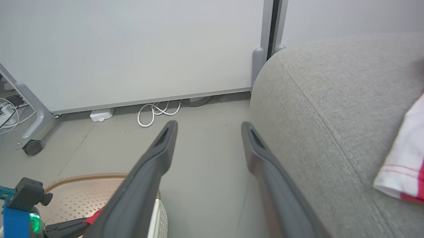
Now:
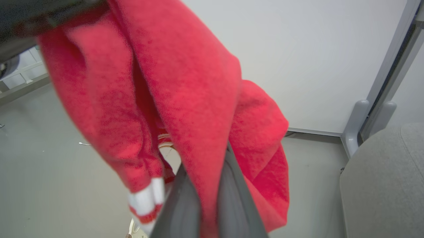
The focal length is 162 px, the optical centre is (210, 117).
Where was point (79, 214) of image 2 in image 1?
out of view
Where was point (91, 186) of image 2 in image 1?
out of view
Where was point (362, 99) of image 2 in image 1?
[257, 47]
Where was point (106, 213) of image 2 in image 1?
out of view
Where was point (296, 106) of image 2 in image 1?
[202, 66]
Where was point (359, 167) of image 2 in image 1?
[254, 103]
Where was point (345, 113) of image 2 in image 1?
[247, 65]
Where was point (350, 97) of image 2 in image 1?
[246, 47]
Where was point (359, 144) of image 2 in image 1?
hidden
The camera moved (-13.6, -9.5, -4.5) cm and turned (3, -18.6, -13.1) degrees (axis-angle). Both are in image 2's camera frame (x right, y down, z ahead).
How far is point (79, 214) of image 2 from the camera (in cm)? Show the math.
In image 1: out of view, so can't triangulate
Estimated depth ≈ 59.9 cm
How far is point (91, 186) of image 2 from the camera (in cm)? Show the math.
In image 1: out of view, so can't triangulate
Estimated depth ≈ 69.8 cm
